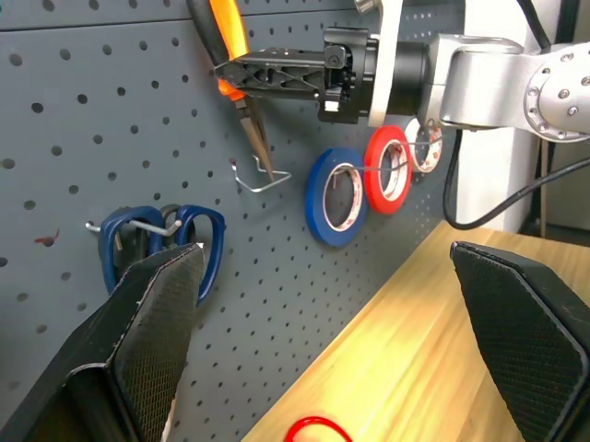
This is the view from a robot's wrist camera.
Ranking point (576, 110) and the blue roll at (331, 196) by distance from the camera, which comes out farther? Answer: The blue roll at (331, 196)
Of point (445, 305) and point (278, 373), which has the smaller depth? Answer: Point (278, 373)
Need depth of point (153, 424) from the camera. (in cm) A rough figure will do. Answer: 7 cm
